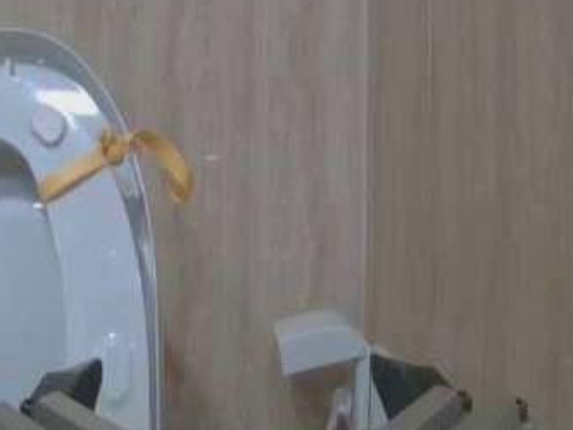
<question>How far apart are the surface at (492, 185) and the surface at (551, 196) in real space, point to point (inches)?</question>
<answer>3.2 in</answer>
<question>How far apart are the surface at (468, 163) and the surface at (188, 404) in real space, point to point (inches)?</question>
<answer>19.0 in</answer>
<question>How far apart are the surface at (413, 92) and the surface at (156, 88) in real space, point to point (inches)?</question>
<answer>15.1 in</answer>
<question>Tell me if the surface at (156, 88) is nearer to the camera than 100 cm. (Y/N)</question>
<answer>Y</answer>
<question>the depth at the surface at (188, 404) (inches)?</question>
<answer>31.9 in</answer>
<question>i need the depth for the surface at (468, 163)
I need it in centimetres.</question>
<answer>53.0 cm</answer>
